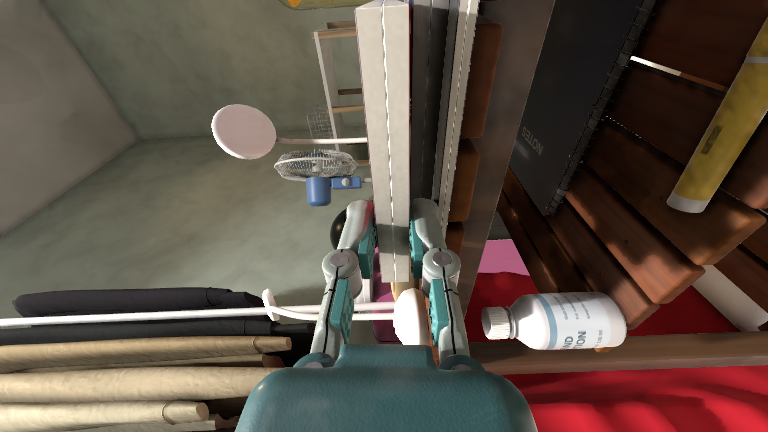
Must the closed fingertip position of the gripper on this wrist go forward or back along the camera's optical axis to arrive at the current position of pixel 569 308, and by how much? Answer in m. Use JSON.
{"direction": "forward", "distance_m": 0.109}

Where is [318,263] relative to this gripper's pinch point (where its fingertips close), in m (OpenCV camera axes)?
(-0.304, 0.212, 1.128)

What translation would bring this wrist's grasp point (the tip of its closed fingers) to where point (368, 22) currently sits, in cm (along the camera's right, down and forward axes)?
(-0.8, -5.5, -5.0)

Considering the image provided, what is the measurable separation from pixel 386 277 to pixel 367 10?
105 mm

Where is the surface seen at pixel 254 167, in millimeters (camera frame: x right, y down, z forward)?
(-915, -343, 1923)

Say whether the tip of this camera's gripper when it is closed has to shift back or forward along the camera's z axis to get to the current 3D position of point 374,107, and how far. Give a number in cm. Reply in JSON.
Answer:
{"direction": "back", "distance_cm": 3.7}

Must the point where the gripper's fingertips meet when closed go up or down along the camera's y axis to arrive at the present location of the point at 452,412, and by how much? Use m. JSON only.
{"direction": "down", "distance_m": 0.030}

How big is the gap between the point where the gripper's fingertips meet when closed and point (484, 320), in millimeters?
183

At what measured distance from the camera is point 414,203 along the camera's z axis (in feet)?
0.39

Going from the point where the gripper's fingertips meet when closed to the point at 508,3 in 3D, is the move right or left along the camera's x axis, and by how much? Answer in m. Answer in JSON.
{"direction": "right", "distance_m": 0.046}

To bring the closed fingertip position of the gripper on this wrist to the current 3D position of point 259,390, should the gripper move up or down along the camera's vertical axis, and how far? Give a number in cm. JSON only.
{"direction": "down", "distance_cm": 2.9}

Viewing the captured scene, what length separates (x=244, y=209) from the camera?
157.5 cm

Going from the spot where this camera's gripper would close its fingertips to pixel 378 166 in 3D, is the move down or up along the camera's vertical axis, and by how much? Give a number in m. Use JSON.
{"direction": "up", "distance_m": 0.023}

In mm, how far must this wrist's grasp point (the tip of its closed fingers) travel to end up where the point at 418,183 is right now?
32

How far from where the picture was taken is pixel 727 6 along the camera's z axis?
0.485 ft

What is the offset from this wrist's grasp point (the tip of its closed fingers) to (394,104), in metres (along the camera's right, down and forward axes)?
(0.000, -0.039, -0.038)

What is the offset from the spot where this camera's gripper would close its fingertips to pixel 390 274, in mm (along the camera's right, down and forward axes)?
(0, 23, 13)

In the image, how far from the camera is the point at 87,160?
1.97 meters
